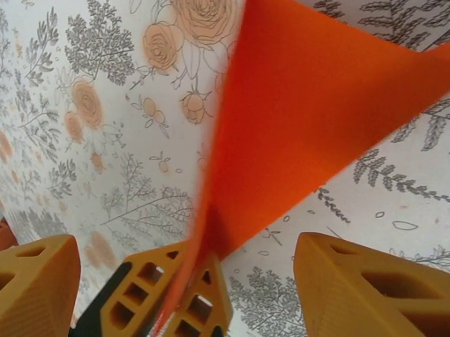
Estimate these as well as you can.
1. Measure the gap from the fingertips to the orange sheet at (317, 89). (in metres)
0.07 metres
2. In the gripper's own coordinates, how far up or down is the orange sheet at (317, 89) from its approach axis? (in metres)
0.03 metres up
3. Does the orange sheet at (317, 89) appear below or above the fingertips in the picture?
above
